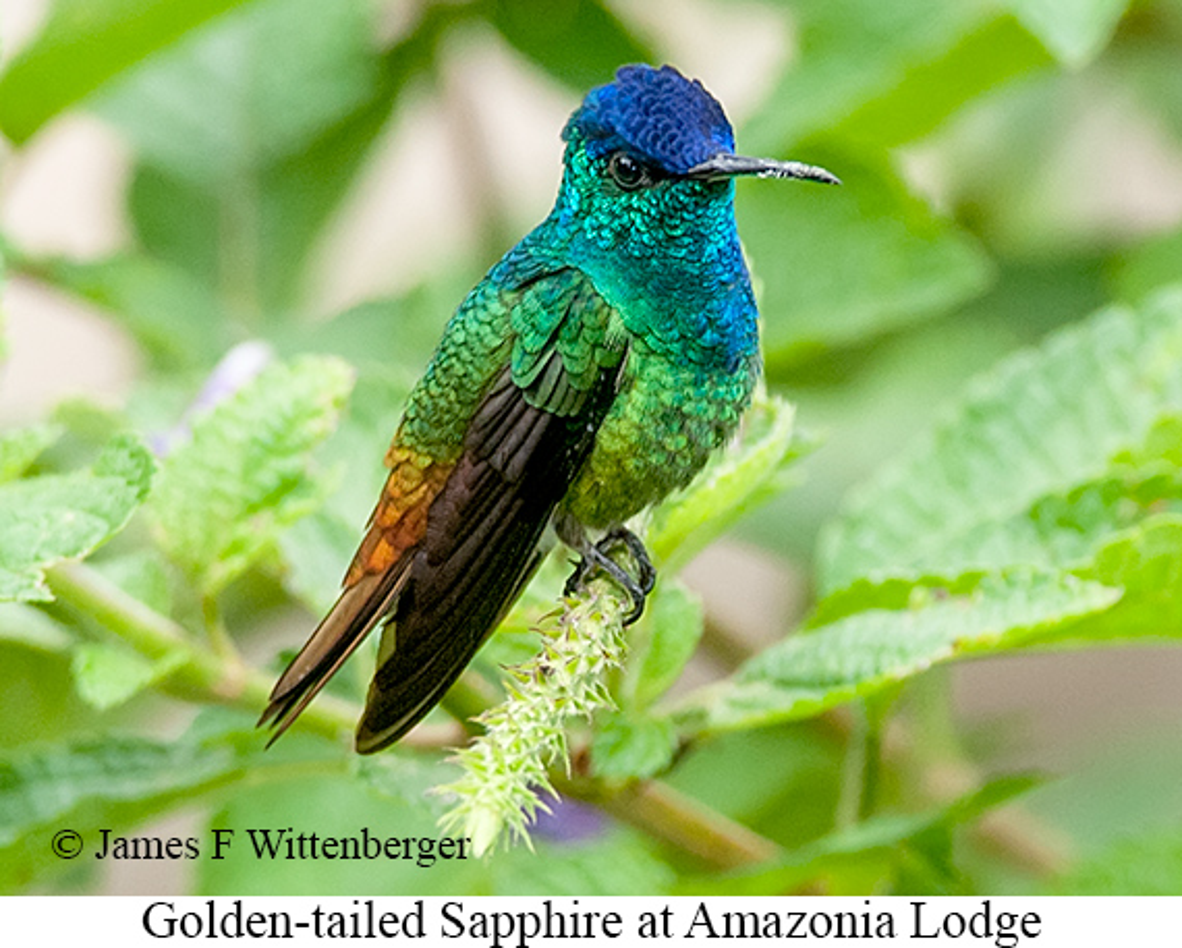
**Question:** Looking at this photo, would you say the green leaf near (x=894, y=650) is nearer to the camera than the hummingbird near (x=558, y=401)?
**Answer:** No

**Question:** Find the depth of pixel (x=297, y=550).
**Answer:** 28.6 cm

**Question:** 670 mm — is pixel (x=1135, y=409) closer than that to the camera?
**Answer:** Yes

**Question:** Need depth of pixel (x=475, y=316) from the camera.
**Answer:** 21.6 cm

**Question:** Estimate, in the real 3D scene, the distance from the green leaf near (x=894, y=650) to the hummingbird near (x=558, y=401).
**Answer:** 6.4 cm

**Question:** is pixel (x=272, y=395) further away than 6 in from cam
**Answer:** Yes

